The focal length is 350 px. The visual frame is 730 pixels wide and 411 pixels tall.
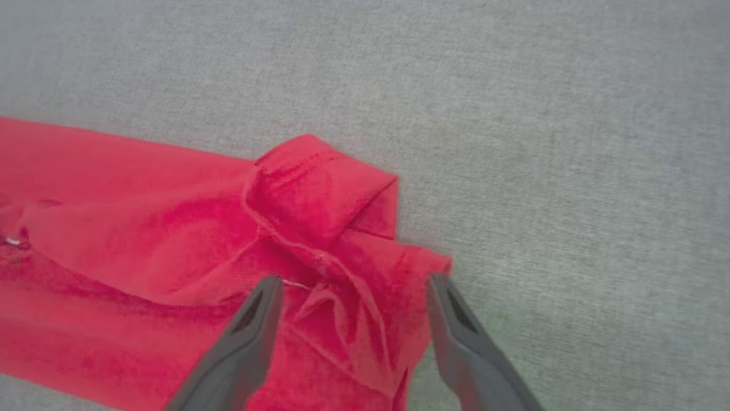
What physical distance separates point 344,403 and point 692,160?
186 mm

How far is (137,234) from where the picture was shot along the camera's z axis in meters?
0.17

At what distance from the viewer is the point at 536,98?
0.597 ft

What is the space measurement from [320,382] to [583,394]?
0.349ft

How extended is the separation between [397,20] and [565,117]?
0.358ft

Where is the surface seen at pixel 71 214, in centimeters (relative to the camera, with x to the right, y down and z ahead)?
(-15.9, 0.5, 17.9)

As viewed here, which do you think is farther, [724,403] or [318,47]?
[318,47]

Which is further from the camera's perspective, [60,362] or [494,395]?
[60,362]

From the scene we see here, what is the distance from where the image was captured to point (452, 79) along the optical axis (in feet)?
0.63

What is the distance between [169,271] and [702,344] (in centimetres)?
23.1

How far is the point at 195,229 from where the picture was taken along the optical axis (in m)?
0.17

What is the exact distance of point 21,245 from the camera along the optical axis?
0.18 metres

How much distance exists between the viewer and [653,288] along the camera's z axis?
0.480 feet

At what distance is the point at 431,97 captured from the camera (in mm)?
190

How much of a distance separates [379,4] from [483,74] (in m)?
0.08

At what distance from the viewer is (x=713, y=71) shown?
17.6cm

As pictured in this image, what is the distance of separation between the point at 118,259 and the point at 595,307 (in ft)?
0.73

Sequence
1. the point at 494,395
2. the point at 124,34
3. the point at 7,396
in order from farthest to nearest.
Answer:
the point at 124,34, the point at 7,396, the point at 494,395

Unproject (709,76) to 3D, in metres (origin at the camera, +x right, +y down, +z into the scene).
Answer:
(0.167, -0.062, 0.175)

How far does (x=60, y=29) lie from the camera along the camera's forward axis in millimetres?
266

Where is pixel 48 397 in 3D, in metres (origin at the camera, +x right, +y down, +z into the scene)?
(-0.179, 0.108, 0.179)

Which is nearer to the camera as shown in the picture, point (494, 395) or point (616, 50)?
point (494, 395)

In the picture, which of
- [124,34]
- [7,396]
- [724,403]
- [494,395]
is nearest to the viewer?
[494,395]
